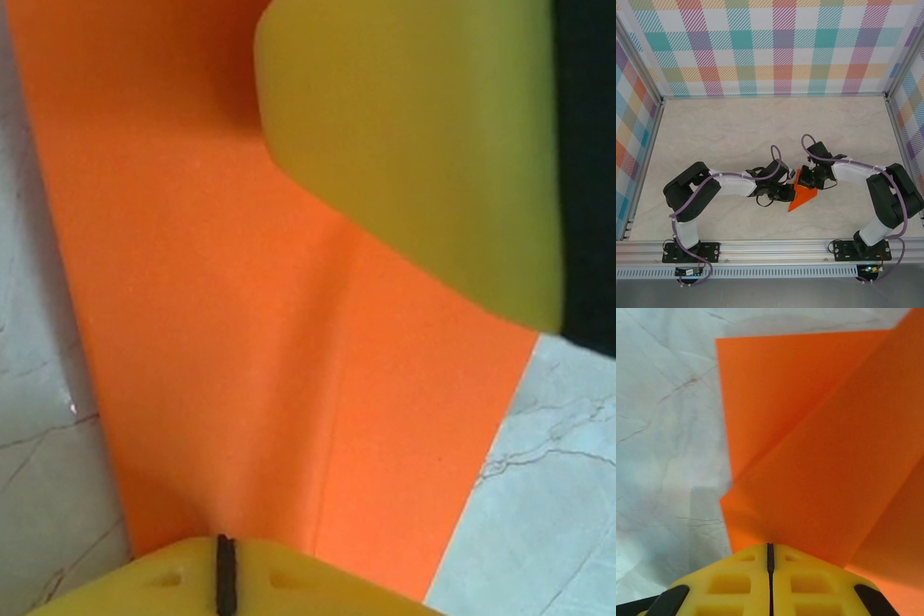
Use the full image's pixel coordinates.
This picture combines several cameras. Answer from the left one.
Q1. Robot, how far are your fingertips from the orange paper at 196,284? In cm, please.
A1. About 3.9 cm.

